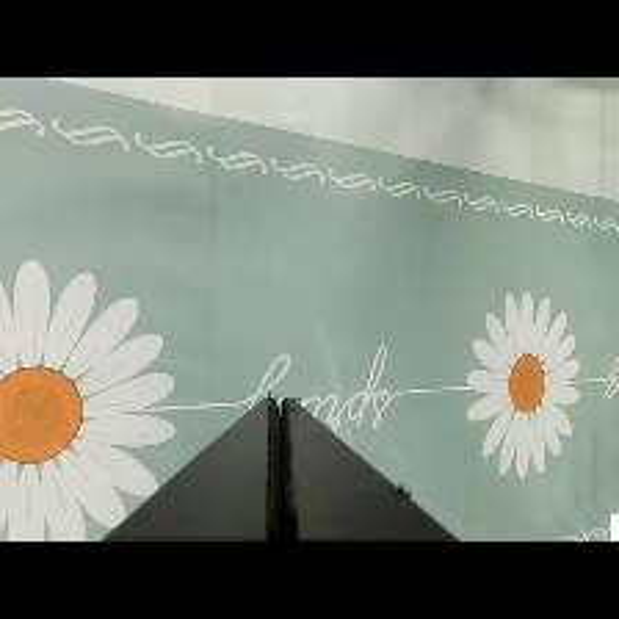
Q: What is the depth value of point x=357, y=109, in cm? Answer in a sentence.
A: The distance from the camera to point x=357, y=109 is 35.3 centimeters.
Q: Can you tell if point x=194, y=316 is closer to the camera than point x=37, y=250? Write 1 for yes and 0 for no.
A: 0
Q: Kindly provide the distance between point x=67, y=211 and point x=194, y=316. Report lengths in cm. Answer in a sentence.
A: In the real scene, point x=67, y=211 and point x=194, y=316 are separated by 7.1 centimeters, point to point.
